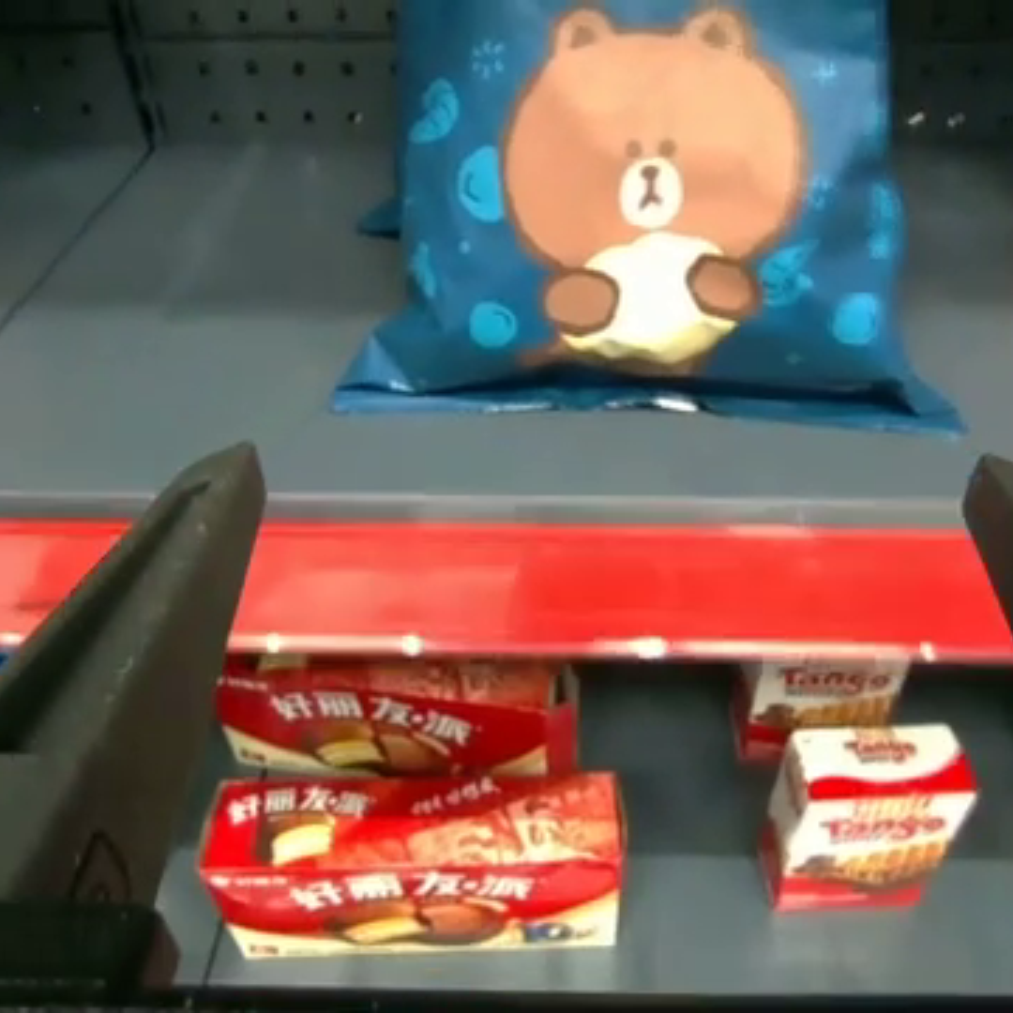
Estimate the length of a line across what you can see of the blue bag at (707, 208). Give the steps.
Physical span ~ 15.8 cm
Edge pixels: (402, 198), (902, 215)
Apparent span = sqrt((902 - 402)**2 + (215 - 198)**2) = 500 px
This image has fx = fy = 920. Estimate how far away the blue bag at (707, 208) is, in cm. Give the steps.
Distance from the camera = focal length * physical span / apparent span = 920 * 15.8 / 500 = 29.1 cm
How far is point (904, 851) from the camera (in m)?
0.56
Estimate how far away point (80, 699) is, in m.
0.08
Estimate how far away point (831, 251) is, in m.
0.28
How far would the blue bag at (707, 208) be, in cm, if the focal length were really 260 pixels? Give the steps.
Distance from the camera = focal length * physical span / apparent span = 260 * 15.8 / 500 = 8.2 cm
